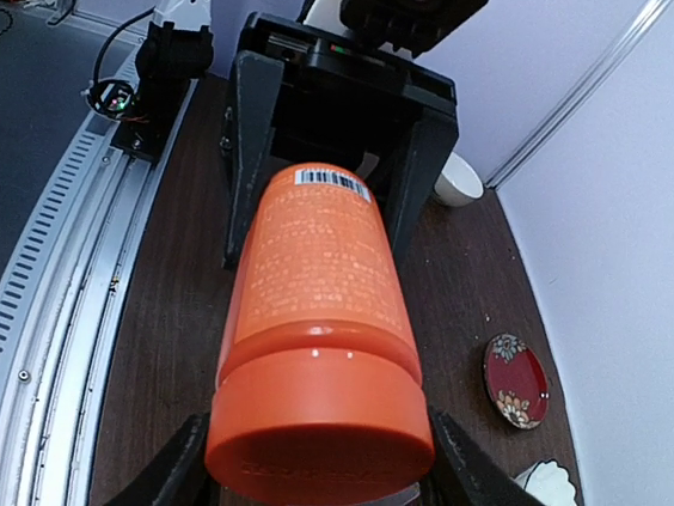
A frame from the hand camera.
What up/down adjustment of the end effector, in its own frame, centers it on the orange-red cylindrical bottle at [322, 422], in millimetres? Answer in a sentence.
The orange-red cylindrical bottle is 29 mm up.
